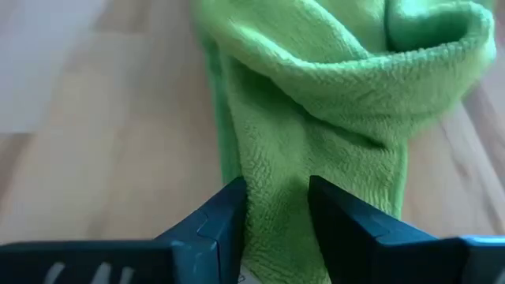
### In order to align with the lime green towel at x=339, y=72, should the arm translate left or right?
right

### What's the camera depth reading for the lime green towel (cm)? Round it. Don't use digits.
ten centimetres

